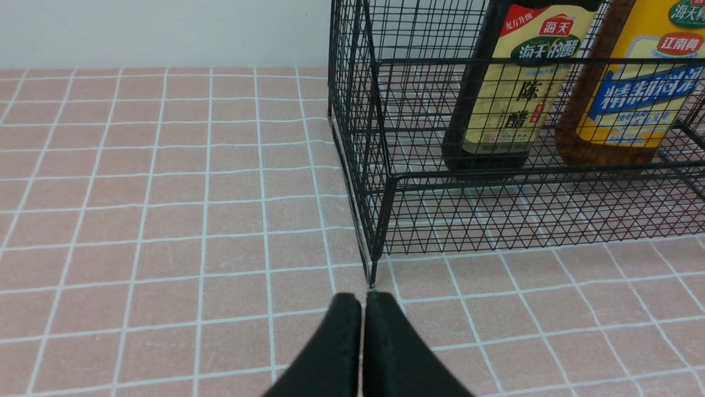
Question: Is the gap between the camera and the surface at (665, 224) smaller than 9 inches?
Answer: No.

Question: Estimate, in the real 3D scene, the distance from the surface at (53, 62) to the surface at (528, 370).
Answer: Roughly 22.0 inches.

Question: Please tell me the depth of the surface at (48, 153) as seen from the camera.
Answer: Roughly 17.8 inches.

